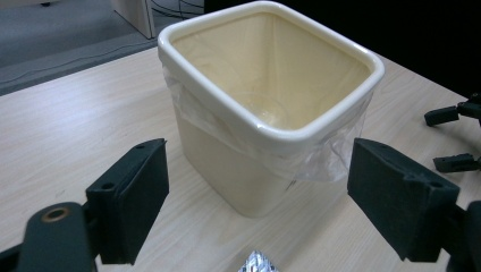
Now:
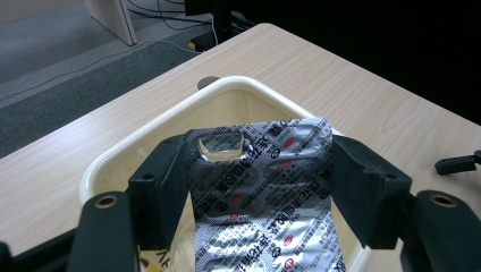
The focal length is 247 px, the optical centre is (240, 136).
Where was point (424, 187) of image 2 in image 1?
[414, 134]
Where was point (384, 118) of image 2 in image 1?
[383, 84]
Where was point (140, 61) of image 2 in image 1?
hidden
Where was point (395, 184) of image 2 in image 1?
on the gripper
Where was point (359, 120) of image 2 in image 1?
hidden
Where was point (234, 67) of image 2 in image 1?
hidden
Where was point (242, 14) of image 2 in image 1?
hidden
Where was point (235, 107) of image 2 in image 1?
[264, 29]
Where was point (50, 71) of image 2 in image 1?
[72, 55]
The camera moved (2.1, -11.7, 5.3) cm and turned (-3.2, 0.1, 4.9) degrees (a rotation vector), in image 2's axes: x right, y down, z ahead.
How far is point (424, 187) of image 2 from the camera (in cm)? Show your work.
In image 1: (414, 134)
Lens distortion: small
Without the rotation = (414, 134) rotated by (3.2, -0.1, -4.9) degrees = (413, 105)
Parallax in y = 105 - 187 = -82 px
Pixels from centre = 105 - 136 = -31 px
Depth = (focal length * move down - pixels from centre * move ahead) / parallax = (247 * (-11.7) - (-31) * 5.3) / (-82) = (-2889.9 - (-164.3)) / (-82) = -2725.6 / (-82) = 33.2 cm
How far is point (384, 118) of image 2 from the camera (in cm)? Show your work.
In image 1: (383, 84)
Lens distortion: small
Without the rotation = (383, 84) rotated by (3.2, -0.1, -4.9) degrees = (379, 57)
Parallax in y = 57 - 118 = -61 px
Pixels from centre = 57 - 136 = -79 px
Depth = (focal length * move down - pixels from centre * move ahead) / parallax = (247 * (-11.7) - (-79) * 5.3) / (-61) = (-2889.9 - (-418.7)) / (-61) = -2471.2 / (-61) = 40.5 cm
